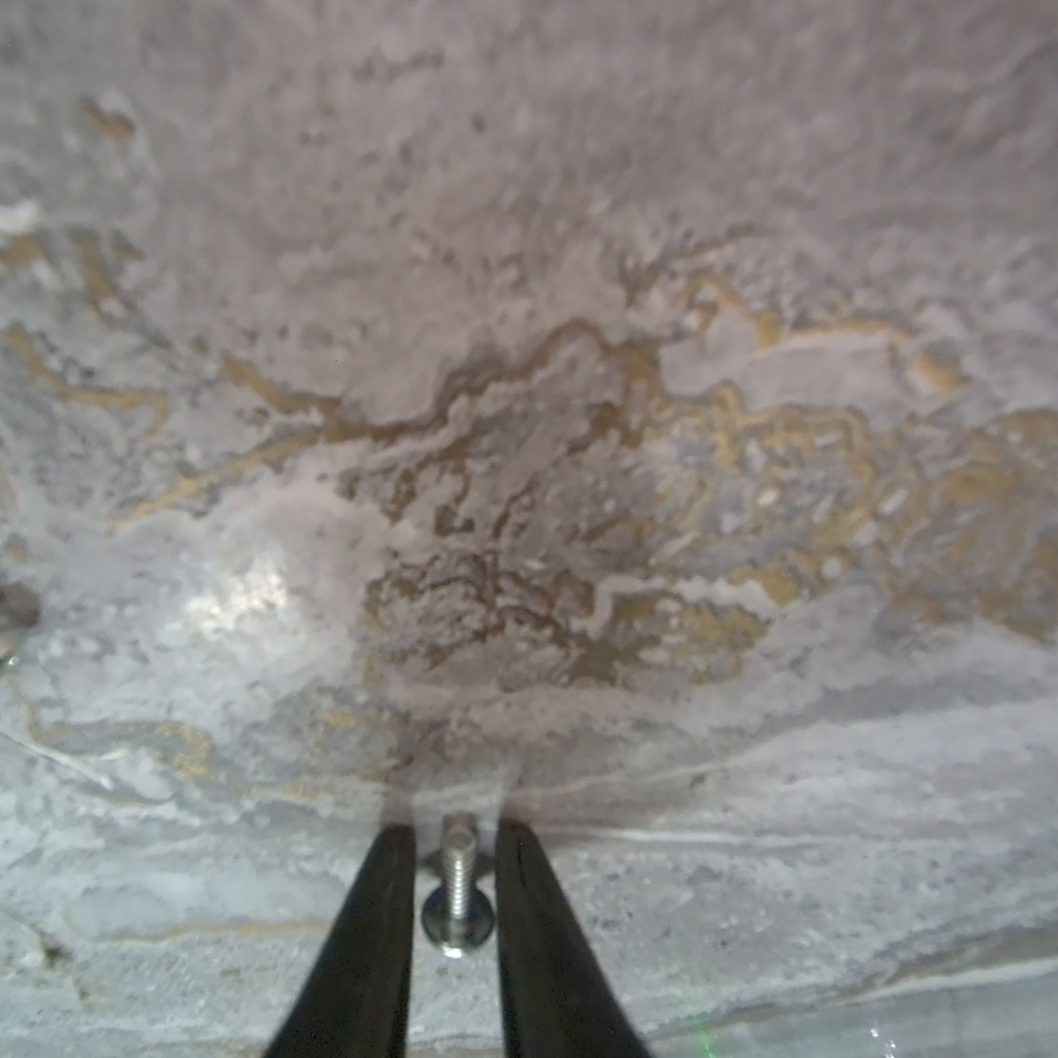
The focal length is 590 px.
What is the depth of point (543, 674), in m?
0.078
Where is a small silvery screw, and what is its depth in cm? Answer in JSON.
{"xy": [455, 909], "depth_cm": 9.5}
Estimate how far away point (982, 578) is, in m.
0.070
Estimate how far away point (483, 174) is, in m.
0.050
